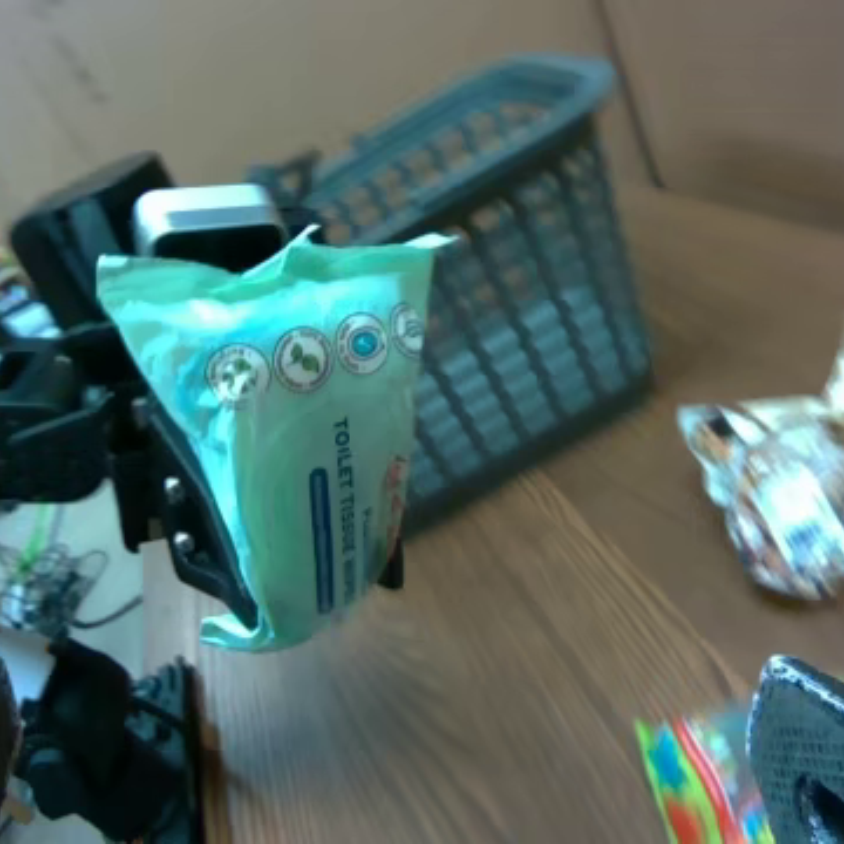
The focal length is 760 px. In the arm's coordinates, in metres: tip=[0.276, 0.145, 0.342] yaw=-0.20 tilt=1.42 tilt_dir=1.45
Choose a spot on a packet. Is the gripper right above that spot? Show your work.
Packet: at (275, 350)
Where the gripper would land: below the picture
Gap right in the picture ≈ -0.021 m
Gap up in the picture ≈ 0.088 m
Picture right, in the arm's axes = (cos(yaw), sin(yaw)) = (cos(-0.20), sin(-0.20)) = (0.980, -0.199)
Picture up, in the arm's axes = (-sin(yaw), cos(yaw)) = (0.199, 0.980)
Move = gap right × picture right + gap up × picture up = -0.021 × (0.980, -0.199) + 0.088 × (0.199, 0.980) = (-0.003, 0.090) m
Target = tip + move = (0.276, 0.145) + (-0.003, 0.090) = (0.273, 0.235) m
Distance to move = √((-0.003)² + 0.090²) = 0.090 m
Lined up (within 0.02 m)? 0.090 ≥ 0.02, so no
